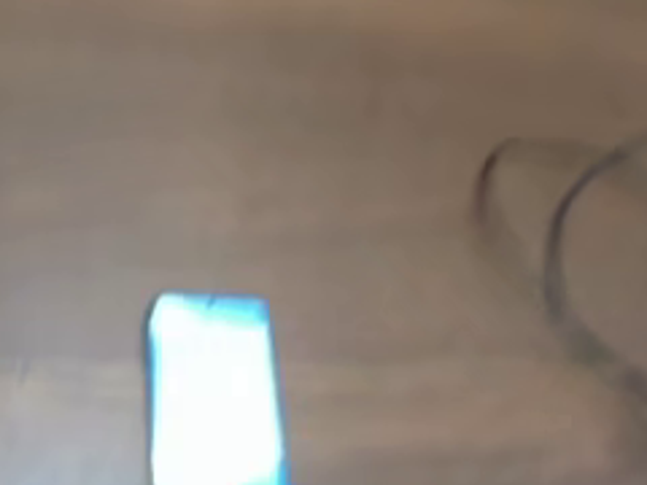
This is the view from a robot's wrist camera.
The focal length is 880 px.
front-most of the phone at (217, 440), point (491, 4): phone at (217, 440)
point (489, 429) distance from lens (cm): 59.6
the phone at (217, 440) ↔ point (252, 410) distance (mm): 29
